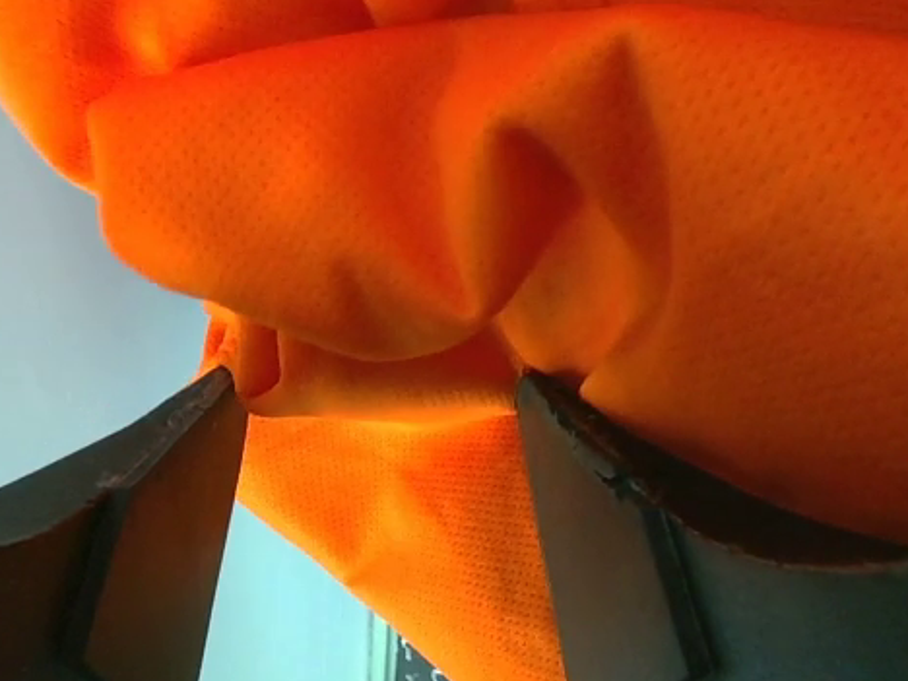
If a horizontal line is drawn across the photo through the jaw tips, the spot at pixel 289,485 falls below it.
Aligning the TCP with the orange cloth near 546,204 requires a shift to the right.
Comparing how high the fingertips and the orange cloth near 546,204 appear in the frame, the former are lower.
